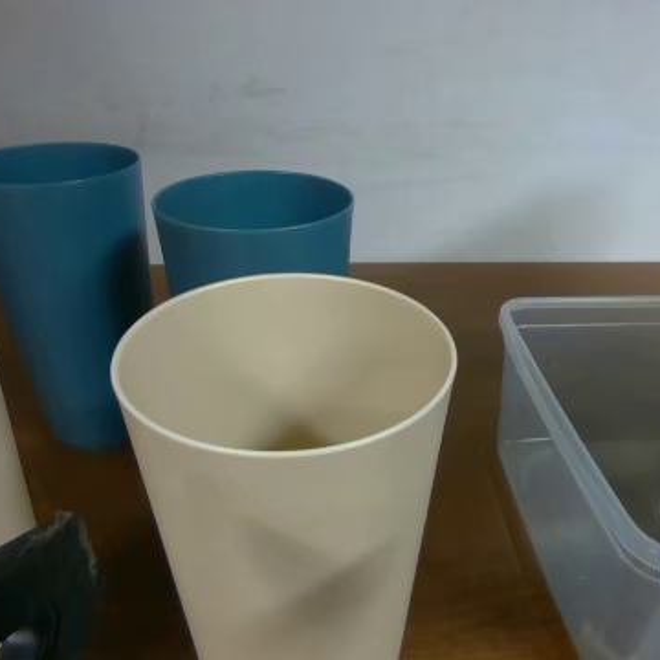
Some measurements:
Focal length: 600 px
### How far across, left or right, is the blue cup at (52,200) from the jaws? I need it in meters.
left: 0.16

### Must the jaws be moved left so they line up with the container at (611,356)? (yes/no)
No

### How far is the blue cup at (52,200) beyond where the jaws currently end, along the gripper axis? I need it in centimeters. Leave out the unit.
21

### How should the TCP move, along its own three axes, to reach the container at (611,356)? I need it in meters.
right: 0.13; down: 0.10; forward: 0.25

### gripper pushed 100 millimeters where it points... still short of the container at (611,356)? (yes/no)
Yes

